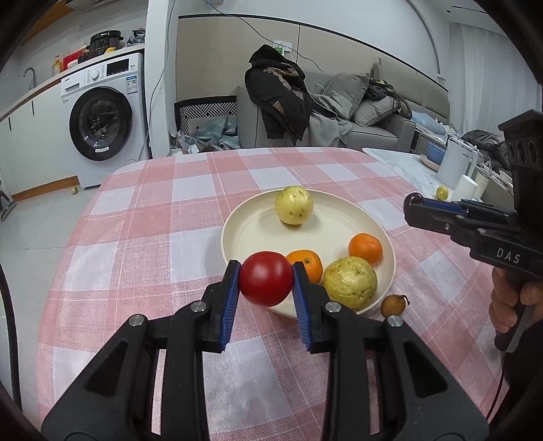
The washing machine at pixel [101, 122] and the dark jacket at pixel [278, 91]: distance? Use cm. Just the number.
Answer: 123.2
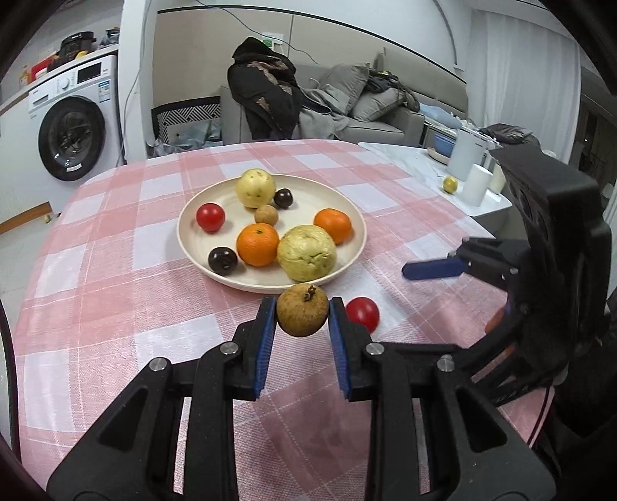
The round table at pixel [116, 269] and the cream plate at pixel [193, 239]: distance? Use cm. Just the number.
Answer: 9.3
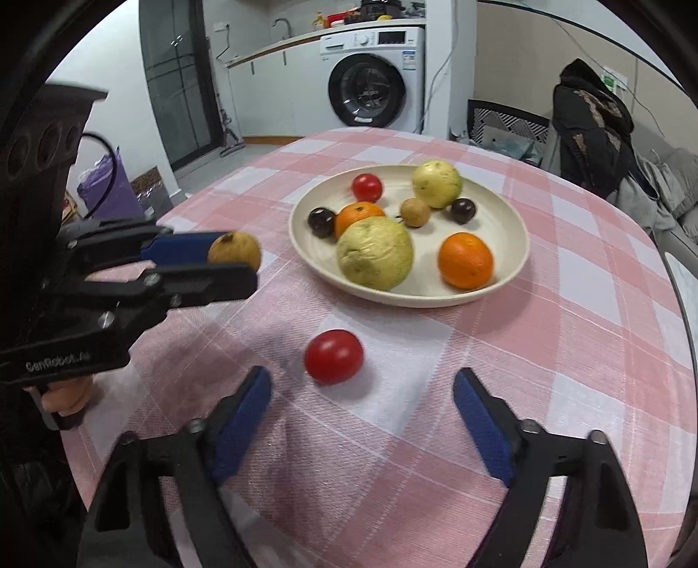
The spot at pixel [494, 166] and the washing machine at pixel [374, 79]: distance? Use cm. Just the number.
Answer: 136.8
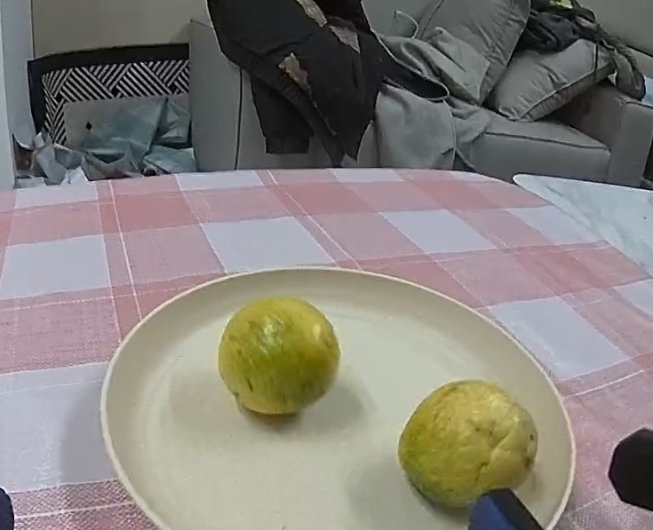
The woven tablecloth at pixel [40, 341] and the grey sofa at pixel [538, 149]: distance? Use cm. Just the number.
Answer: 140.8
